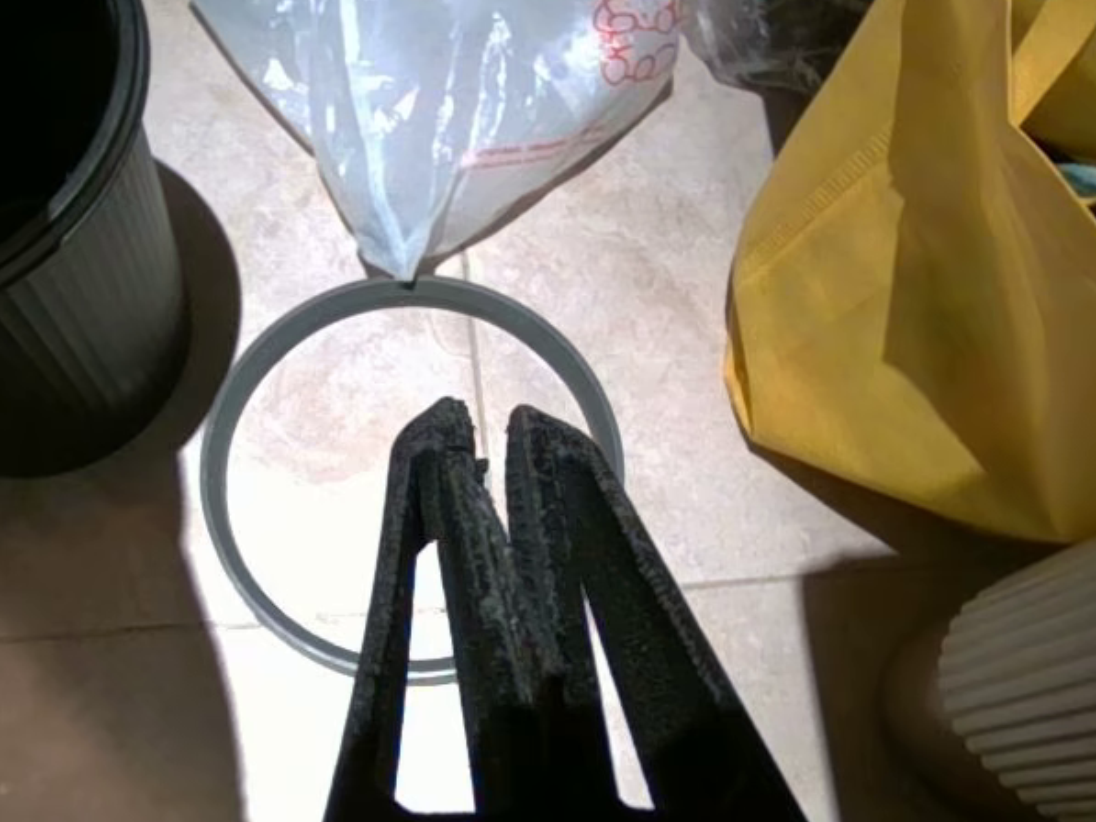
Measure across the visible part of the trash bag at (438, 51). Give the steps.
Physical span ≈ 29.3 cm
Opposite edges: (226, 51), (676, 51)
Apparent span = 676 - 226 = 450 px
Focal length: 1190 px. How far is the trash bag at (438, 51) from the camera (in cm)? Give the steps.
Depth = focal length · physical span / apparent span = 1190 · 29.3 / 450 = 77.5 cm
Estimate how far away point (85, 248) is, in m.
0.569
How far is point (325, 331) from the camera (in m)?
0.746
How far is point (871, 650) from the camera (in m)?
0.680
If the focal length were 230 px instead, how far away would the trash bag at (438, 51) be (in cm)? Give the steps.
Depth = focal length · physical span / apparent span = 230 · 29.3 / 450 = 15.0 cm
